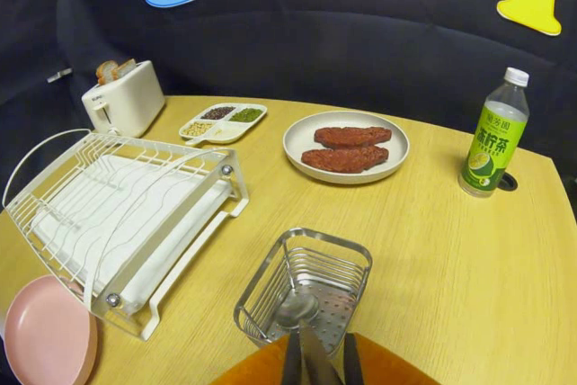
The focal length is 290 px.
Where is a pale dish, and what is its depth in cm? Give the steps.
Pixel: (299, 142)
Endpoints: (284, 147), (409, 147)
Size in the image = 409 − 284 = 125 px
Physical size ≈ 20.3 cm
Depth = focal length × physical size / size in the image = 290 × 20.3 / 125 = 47.1 cm
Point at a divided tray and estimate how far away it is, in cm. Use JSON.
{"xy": [223, 121], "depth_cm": 53.8}
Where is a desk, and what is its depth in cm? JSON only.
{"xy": [462, 271], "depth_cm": 31.4}
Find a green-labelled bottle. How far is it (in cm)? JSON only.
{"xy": [494, 137], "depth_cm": 32.7}
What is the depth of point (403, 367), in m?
0.104
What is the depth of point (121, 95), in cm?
44.6
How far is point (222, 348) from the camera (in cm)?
25.4
